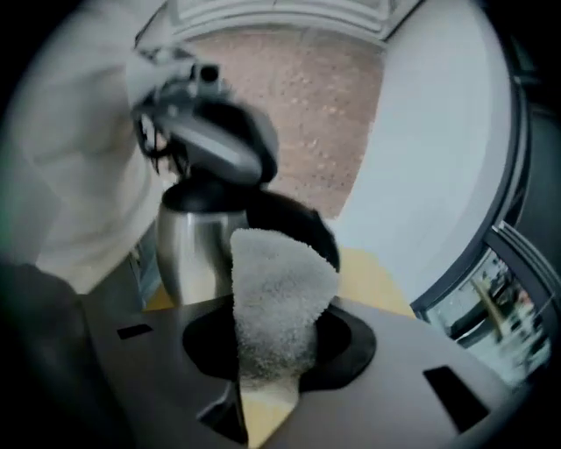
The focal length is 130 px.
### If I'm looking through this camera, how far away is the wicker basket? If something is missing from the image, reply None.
None

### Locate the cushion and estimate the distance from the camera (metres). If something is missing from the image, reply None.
None

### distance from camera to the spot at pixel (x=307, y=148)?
1.161 metres.

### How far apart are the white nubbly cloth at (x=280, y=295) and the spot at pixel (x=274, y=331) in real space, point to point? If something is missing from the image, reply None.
0.022 metres.

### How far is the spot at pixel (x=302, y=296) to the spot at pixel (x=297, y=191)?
1.421 metres.

